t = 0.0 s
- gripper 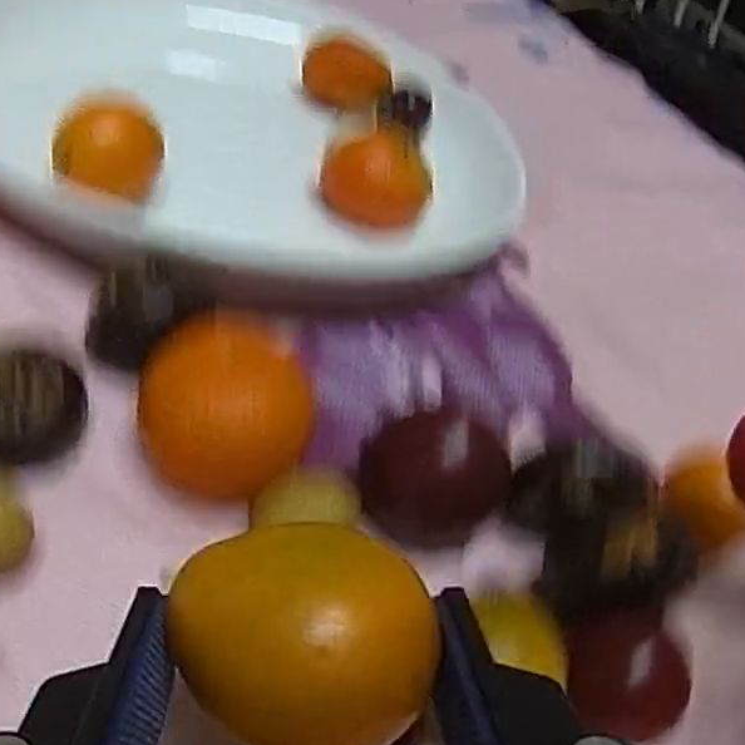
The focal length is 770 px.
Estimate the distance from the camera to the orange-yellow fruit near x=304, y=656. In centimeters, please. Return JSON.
{"estimate_cm": 9.8}
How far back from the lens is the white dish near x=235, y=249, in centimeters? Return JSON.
{"estimate_cm": 21.0}
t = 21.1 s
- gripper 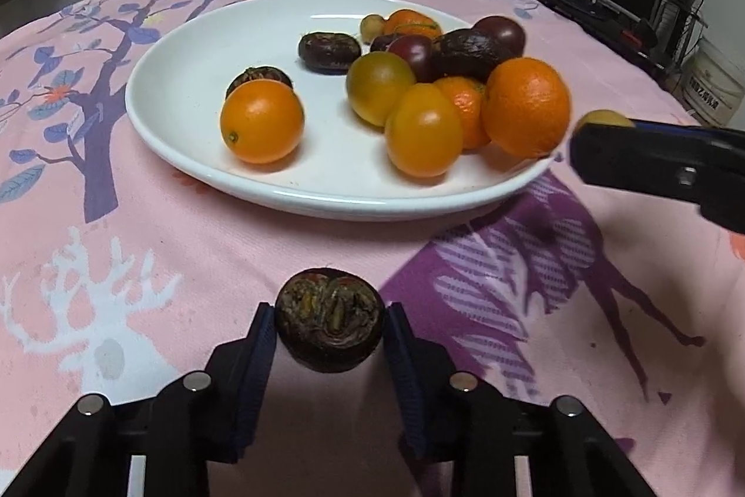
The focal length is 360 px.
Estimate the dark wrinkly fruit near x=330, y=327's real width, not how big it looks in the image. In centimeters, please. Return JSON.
{"estimate_cm": 3.6}
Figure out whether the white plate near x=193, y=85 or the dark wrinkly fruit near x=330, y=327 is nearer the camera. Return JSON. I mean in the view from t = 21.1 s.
{"estimate": "dark wrinkly fruit"}
